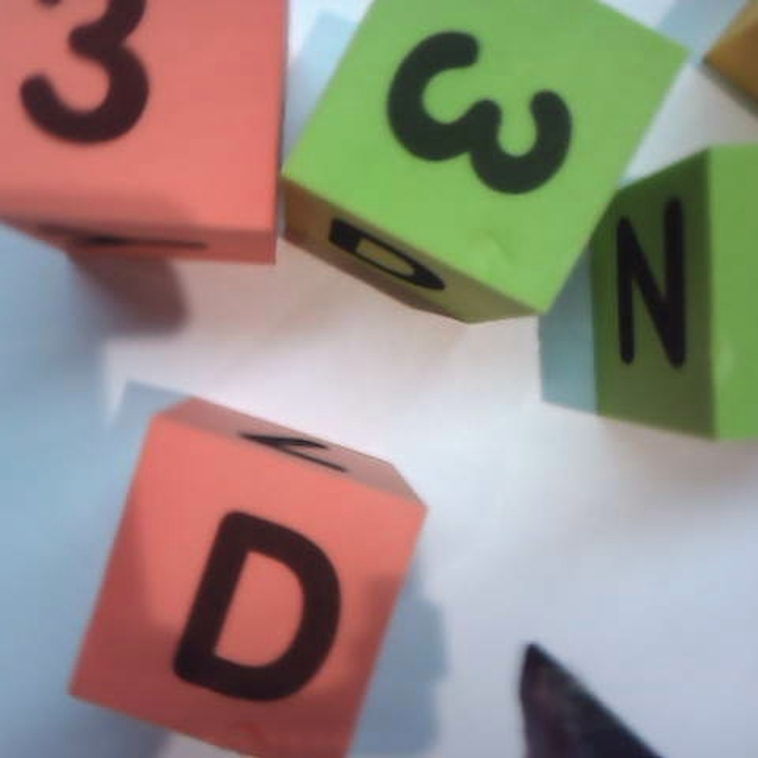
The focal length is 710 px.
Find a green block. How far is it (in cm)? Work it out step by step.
Position in the image: (452, 172)
Edge pixels: (340, 64), (604, 206)
Size in pixels = √((604 - 340)² + (206 - 64)²) = 300 px
Actual size ≈ 4.9 cm
Depth = focal length × actual size / size in pixels = 710 × 4.9 / 300 = 11.6 cm
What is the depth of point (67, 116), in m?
0.119
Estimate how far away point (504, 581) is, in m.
0.173
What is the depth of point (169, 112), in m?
0.119
